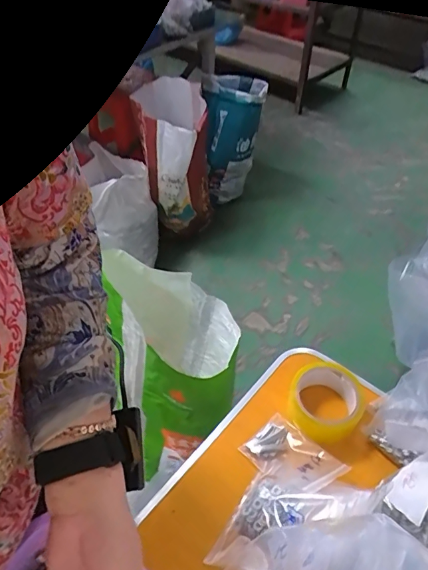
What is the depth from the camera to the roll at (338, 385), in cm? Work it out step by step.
Edge pixels: (320, 361), (320, 444)
Physical span parallel to the image plane ≈ 11.3 cm
Apparent span = 444 - 361 = 83 px
Focal length ≈ 430 px
Depth = focal length × physical span / apparent span = 430 × 11.3 / 83 = 58.5 cm
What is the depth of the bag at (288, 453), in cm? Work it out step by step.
Edge pixels: (257, 433), (327, 485)
Physical span parallel to the image plane ≈ 11.1 cm
Apparent span = √((327 - 257)² + (485 - 433)²) = 87 px
Depth = focal length × physical span / apparent span = 430 × 11.1 / 87 = 54.9 cm
